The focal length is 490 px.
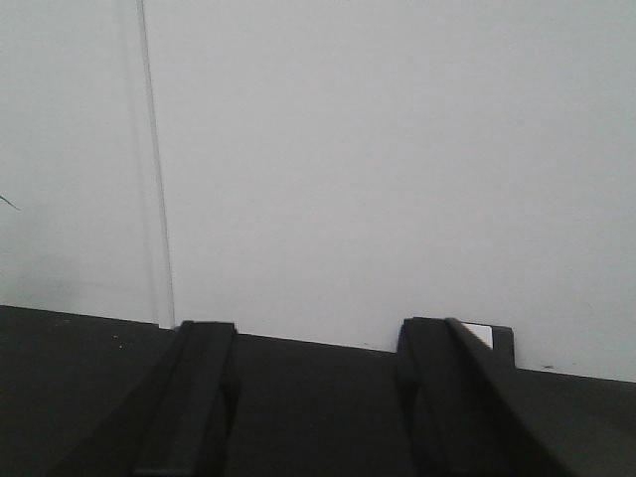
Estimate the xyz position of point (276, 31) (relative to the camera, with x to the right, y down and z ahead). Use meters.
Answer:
(-0.060, -0.277, 0.713)

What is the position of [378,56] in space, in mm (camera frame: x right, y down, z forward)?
(84, -233, 688)

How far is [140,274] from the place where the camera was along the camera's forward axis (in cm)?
88.5

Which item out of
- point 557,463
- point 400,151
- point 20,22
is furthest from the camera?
point 20,22

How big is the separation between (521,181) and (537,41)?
18.3 cm

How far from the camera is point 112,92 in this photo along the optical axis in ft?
2.628

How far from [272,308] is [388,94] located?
0.399 m

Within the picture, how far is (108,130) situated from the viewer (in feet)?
2.693

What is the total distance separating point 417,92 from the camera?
2.258 ft

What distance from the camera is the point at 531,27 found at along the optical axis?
0.633 metres

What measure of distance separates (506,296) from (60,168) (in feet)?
2.525

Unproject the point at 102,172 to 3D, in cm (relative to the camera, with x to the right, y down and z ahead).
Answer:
(-36.8, -8.6, 84.6)

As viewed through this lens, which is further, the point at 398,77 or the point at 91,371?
the point at 91,371

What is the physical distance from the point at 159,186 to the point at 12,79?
0.311 metres

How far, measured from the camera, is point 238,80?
747 mm

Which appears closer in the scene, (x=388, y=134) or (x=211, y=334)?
(x=211, y=334)

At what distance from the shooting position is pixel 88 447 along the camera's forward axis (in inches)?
3.10

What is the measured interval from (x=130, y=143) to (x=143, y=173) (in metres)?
0.052

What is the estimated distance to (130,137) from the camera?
0.815m

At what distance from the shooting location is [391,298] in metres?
0.781

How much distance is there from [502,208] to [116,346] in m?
0.653

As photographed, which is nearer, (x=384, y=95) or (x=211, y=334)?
(x=211, y=334)

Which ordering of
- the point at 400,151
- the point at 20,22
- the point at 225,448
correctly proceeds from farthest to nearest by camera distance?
the point at 20,22 > the point at 400,151 > the point at 225,448
